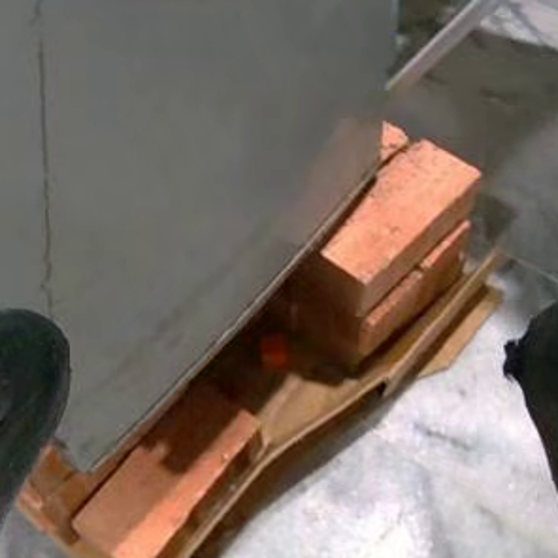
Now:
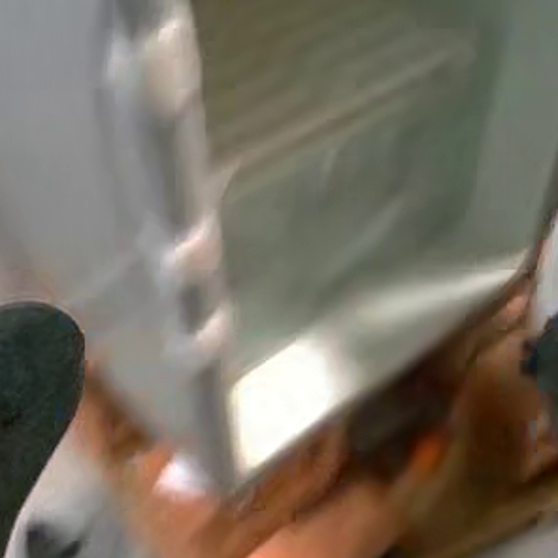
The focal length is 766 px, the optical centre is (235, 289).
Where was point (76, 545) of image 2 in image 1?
out of view
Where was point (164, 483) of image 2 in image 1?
hidden
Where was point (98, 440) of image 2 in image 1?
out of view
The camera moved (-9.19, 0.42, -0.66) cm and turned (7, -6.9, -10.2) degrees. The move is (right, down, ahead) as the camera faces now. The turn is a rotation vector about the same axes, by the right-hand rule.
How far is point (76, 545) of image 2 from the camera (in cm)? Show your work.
In image 1: out of view, so can't triangulate
Estimated depth ≈ 83.6 cm
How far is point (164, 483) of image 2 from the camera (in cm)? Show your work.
In image 1: hidden, so can't triangulate
Estimated depth ≈ 73.8 cm
